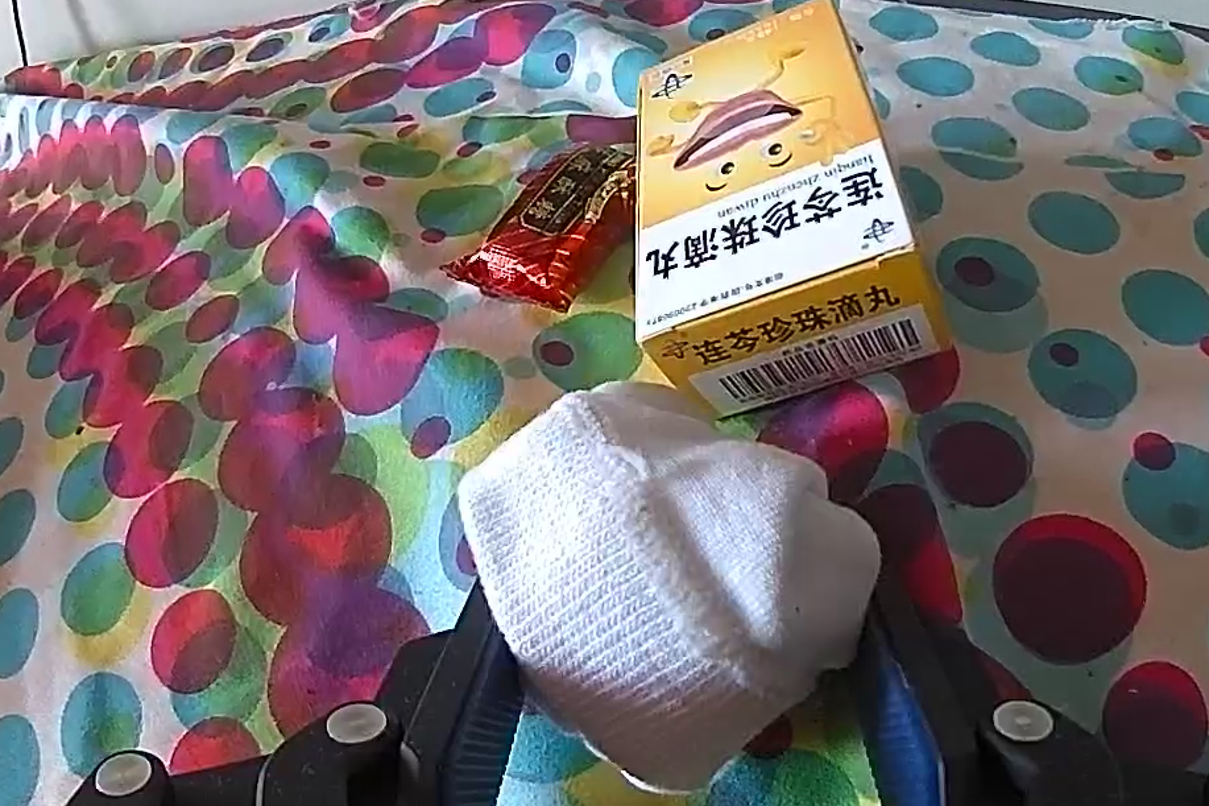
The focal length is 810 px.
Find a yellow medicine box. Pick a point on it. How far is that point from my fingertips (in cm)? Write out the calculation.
Where the fingertips would meet: pixel (693, 583), depth ≈ 12.9 cm
Yellow medicine box: pixel (779, 265), depth ≈ 13.3 cm
Ahead = object depth - fingertip depth = 13.3 - 12.9 = 0.4 cm
Right of the fingertips ≈ 1.4 cm
Down from the fingertips ≈ -5.2 cm
Straight-line distance = sqrt(ahead^2 + right^2 + down^2) = sqrt(0.4^2 + 1.4^2 + (-5.2)^2) = 5.4 cm
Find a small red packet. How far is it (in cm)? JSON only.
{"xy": [567, 218], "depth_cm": 17.9}
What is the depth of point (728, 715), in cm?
9.1
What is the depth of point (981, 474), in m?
0.14
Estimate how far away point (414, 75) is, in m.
0.27
